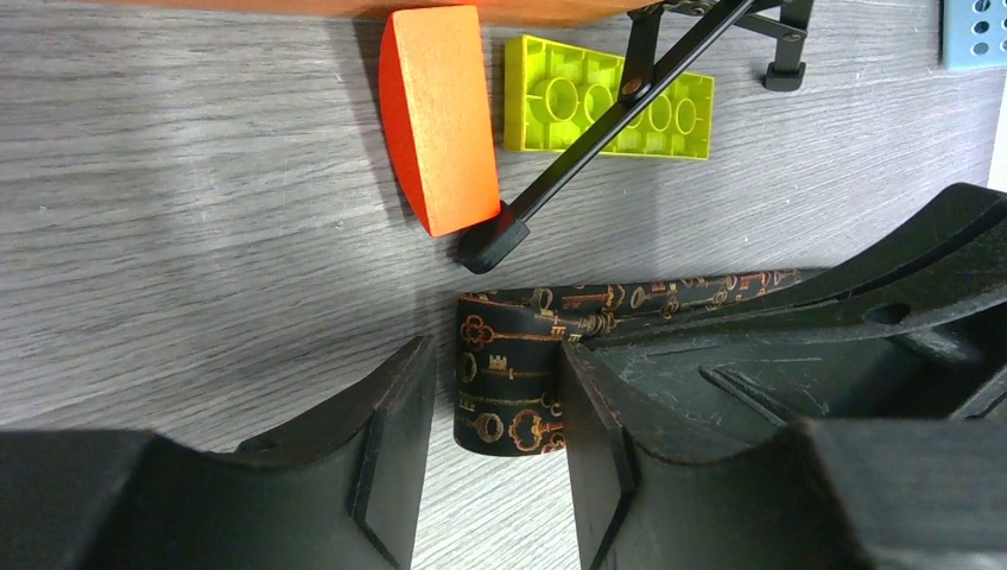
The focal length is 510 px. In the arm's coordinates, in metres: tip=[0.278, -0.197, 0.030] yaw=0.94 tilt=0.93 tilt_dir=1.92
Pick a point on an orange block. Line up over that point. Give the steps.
Orange block: pixel (431, 71)
Going straight down, the gripper lands at: (492, 349)
Offset right in the picture ≈ -0.021 m
Offset up in the picture ≈ 0.073 m
Picture right, in the arm's axes = (cos(yaw), sin(yaw)) = (cos(0.94), sin(0.94)) = (0.590, 0.808)
Picture up, in the arm's axes = (-sin(yaw), cos(yaw)) = (-0.808, 0.590)
Move = offset right * picture right + offset up * picture up = -0.021 * (0.590, 0.808) + 0.073 * (-0.808, 0.590) = (-0.071, 0.026) m
New position = tip + move = (0.278, -0.197) + (-0.071, 0.026) = (0.207, -0.171) m
Distance to move = sqrt((-0.071)^2 + 0.026^2) = 0.076 m
Lined up before the move (within 0.02 m)? 0.076 >= 0.02, so no
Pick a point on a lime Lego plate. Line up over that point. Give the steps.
Lime Lego plate: pixel (561, 77)
Going straight down, the gripper lands at: (492, 349)
Offset right in the picture ≈ 0.025 m
Offset up in the picture ≈ 0.080 m
Picture right, in the arm's axes = (cos(yaw), sin(yaw)) = (cos(0.94), sin(0.94)) = (0.590, 0.808)
Picture up, in the arm's axes = (-sin(yaw), cos(yaw)) = (-0.808, 0.590)
Move = offset right * picture right + offset up * picture up = 0.025 * (0.590, 0.808) + 0.080 * (-0.808, 0.590) = (-0.050, 0.067) m
New position = tip + move = (0.278, -0.197) + (-0.050, 0.067) = (0.228, -0.130) m
Distance to move = sqrt((-0.050)^2 + 0.067^2) = 0.084 m
Lined up before the move (within 0.02 m)? 0.084 >= 0.02, so no
